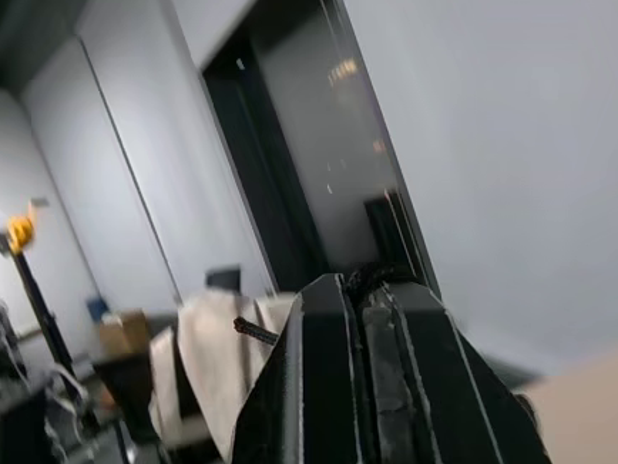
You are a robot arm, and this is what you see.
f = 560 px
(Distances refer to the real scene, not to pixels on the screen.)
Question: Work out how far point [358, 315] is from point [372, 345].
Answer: about 8 mm

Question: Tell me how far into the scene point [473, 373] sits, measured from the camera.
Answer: about 67 mm

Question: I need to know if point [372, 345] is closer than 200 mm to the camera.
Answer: yes

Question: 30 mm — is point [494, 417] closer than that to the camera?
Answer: no

